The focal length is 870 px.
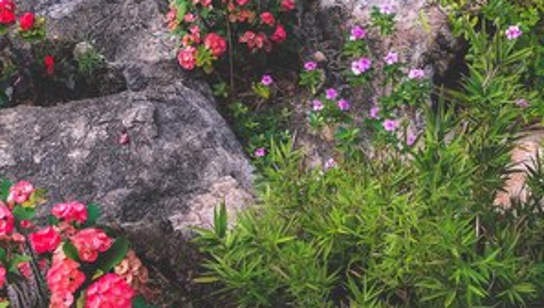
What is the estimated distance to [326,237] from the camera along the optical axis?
286 cm

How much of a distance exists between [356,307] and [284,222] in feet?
1.42

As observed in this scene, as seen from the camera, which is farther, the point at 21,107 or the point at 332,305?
the point at 21,107

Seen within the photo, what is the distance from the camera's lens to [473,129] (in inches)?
117

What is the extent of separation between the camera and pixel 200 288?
123 inches

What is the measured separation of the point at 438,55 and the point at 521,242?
6.51ft

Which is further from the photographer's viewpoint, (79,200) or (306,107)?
(306,107)

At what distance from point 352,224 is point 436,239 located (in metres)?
0.34

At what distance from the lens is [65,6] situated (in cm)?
499

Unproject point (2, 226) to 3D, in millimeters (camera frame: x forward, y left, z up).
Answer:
(2469, 777, -209)

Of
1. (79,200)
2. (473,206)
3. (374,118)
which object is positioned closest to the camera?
(473,206)

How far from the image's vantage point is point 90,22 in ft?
16.0

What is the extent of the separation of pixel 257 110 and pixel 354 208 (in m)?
1.90

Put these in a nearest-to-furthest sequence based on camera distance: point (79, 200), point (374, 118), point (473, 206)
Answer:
point (473, 206) < point (79, 200) < point (374, 118)

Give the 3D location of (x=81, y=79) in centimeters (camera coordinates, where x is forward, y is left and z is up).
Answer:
(447, 99, 39)

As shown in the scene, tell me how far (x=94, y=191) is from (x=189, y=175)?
42 cm

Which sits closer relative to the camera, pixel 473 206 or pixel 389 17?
pixel 473 206

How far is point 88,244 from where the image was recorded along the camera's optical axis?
2.51 meters

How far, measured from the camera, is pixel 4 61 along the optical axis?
4353mm

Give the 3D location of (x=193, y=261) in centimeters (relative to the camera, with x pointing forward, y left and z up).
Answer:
(320, 29, -39)

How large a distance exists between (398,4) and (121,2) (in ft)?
5.28

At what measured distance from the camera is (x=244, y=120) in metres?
4.60

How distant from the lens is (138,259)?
2979 mm
